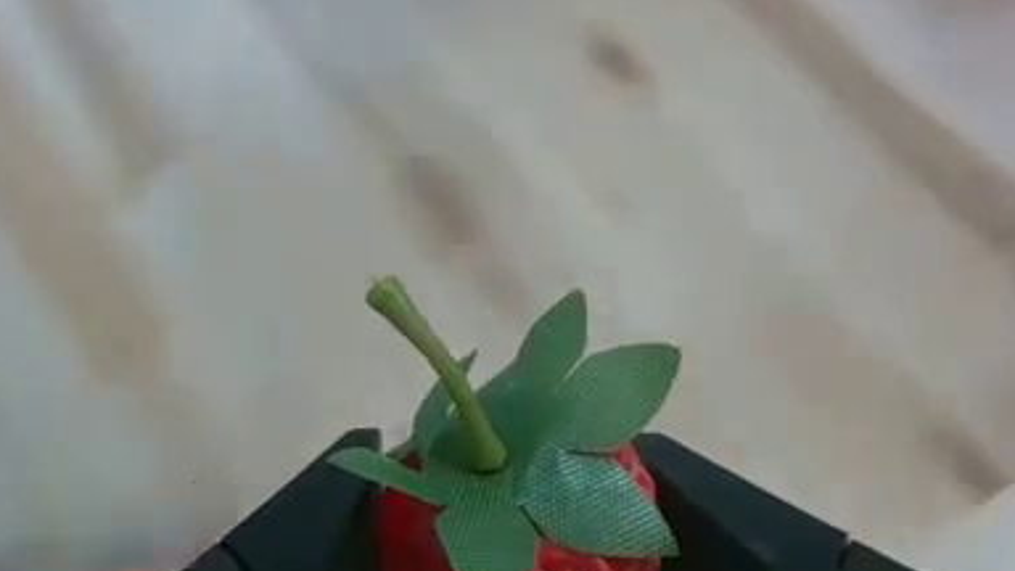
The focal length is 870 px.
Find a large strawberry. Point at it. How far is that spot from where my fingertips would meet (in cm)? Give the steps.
Where the fingertips would meet: pixel (528, 466), depth ≈ 10.9 cm
Large strawberry: pixel (522, 527), depth ≈ 8.5 cm
Forward = object depth − fingertip depth = 8.5 − 10.9 = -2.4 cm
Right of the fingertips ≈ -0.3 cm
Down from the fingertips ≈ 0.2 cm
Distance = √(forward² + right² + down²) = √((-2.4)² + (-0.3)² + 0.2²) = 2.4 cm
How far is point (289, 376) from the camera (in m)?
0.290
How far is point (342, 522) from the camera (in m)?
0.078
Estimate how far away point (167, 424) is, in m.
0.307
